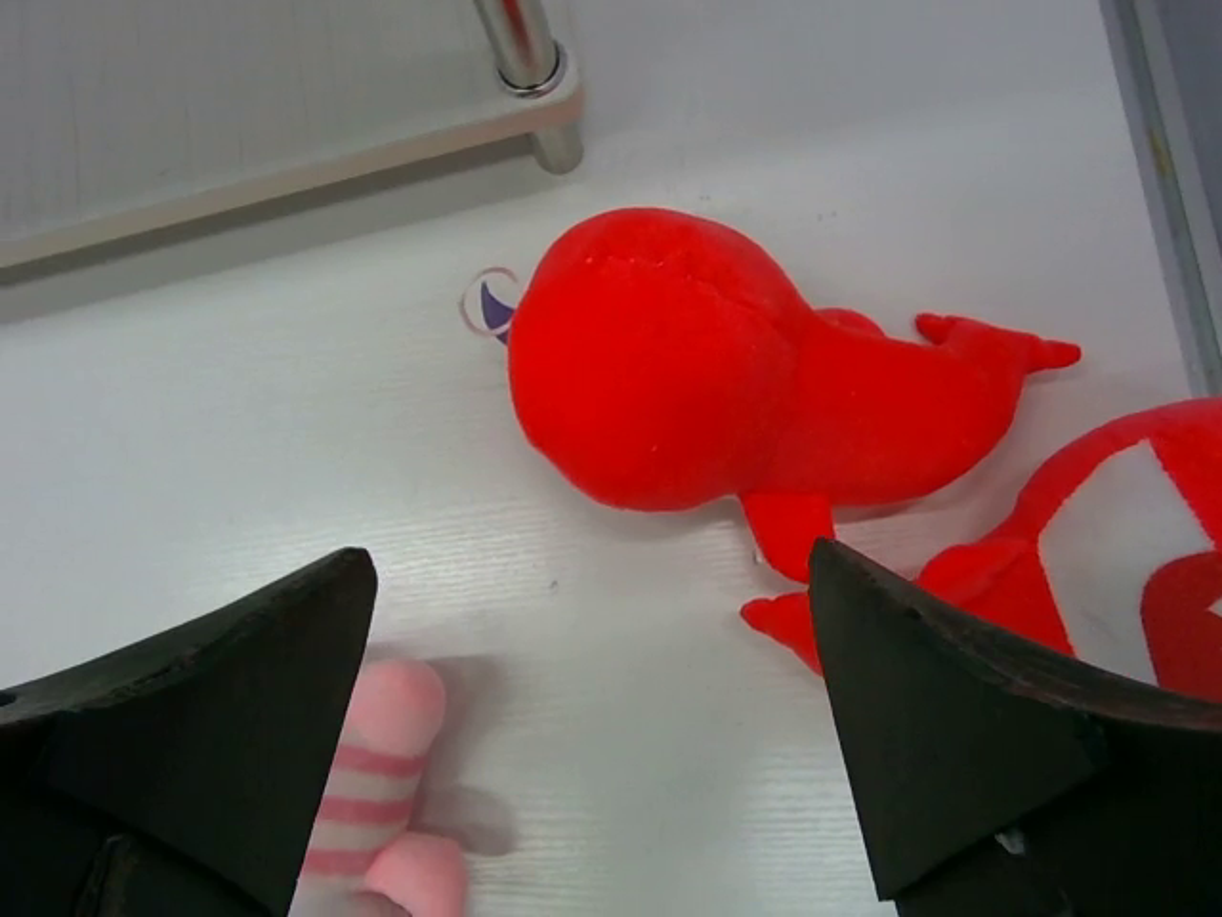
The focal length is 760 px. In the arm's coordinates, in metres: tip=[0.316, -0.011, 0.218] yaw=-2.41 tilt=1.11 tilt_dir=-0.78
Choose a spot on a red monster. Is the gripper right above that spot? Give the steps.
Red monster: at (680, 381)
Going straight down, the gripper lands at: (661, 607)
Gap right in the picture ≈ 0.016 m
Gap up in the picture ≈ 0.070 m
Picture right, in the arm's axes = (cos(yaw), sin(yaw)) = (cos(-2.41), sin(-2.41)) = (-0.744, -0.668)
Picture up, in the arm's axes = (-sin(yaw), cos(yaw)) = (0.668, -0.744)
Move = gap right × picture right + gap up × picture up = 0.016 × (-0.744, -0.668) + 0.070 × (0.668, -0.744) = (0.035, -0.063) m
Goal = tip + move = (0.316, -0.011) + (0.035, -0.063) = (0.351, -0.074) m
Length of the move = √(0.035² + (-0.063)²) = 0.072 m
Lined up (within 0.02 m)? 0.072 ≥ 0.02, so no
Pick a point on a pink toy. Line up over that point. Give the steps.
Pink toy: at (363, 845)
Going straight down, the gripper lands at: (661, 607)
Gap right in the picture ≈ -0.111 m
Gap up in the picture ≈ -0.089 m
Picture right, in the arm's axes = (cos(yaw), sin(yaw)) = (cos(-2.41), sin(-2.41)) = (-0.744, -0.668)
Picture up, in the arm's axes = (-sin(yaw), cos(yaw)) = (0.668, -0.744)
Move = gap right × picture right + gap up × picture up = -0.111 × (-0.744, -0.668) + (-0.089) × (0.668, -0.744) = (0.023, 0.140) m
Goal = tip + move = (0.316, -0.011) + (0.023, 0.140) = (0.339, 0.129) m
Length of the move = √(0.023² + 0.140²) = 0.142 m
Lined up to begin with (within 0.02 m)? 0.142 ≥ 0.02, so no
